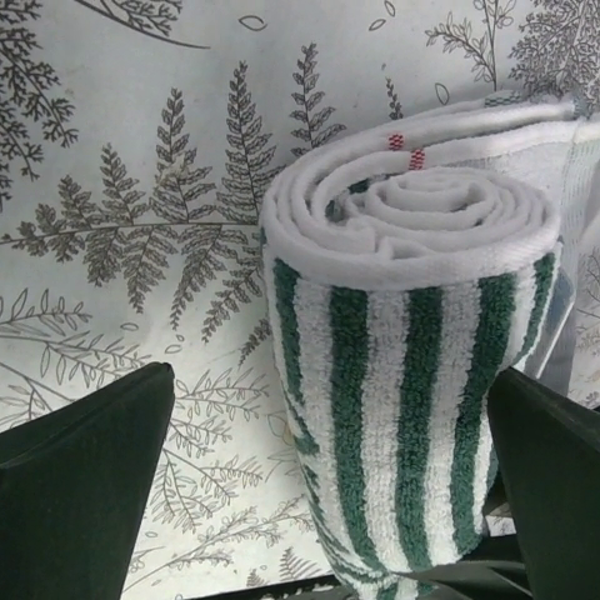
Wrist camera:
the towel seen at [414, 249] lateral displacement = 0.020 m right
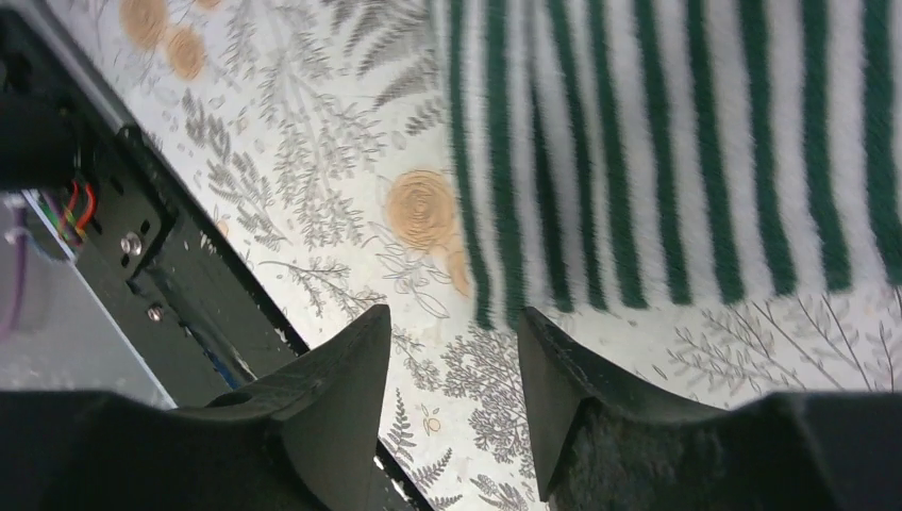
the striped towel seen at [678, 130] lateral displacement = 0.080 m right
